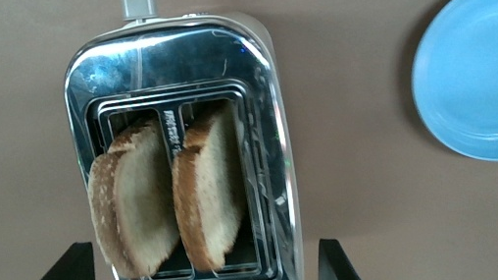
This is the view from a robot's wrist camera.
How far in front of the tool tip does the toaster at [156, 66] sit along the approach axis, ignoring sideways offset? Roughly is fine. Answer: 9 centimeters
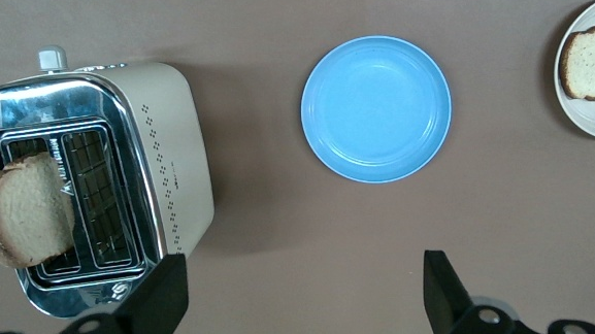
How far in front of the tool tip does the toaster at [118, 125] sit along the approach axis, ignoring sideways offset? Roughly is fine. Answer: 21 centimeters
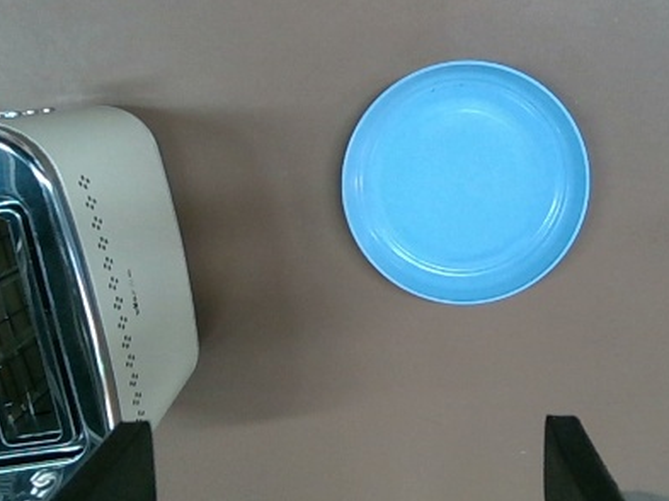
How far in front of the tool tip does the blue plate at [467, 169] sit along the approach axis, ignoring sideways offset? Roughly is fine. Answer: 39 centimeters
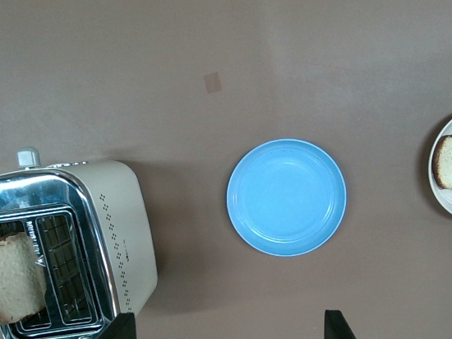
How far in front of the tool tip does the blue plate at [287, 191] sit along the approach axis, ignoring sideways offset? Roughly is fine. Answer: 39 centimeters
